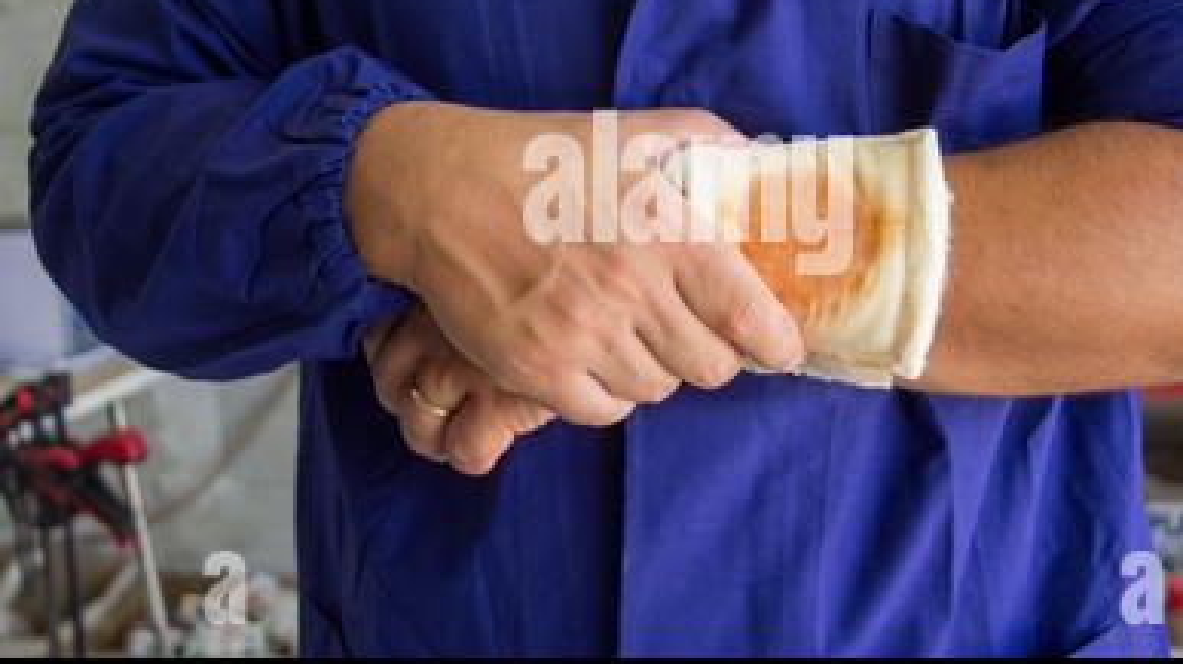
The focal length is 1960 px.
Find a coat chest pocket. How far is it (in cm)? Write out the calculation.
Position in the image: (955, 84)
Edges: (869, 68), (1040, 102)
Apparent span = sqrt((1040 - 869)^2 + (102 - 68)^2) = 174 px
True span: about 9.5 cm
Depth = focal length * true span / apparent span = 1960 * 9.5 / 174 = 107.0 cm
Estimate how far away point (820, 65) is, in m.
1.08
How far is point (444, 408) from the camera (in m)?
1.06
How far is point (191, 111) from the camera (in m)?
1.05
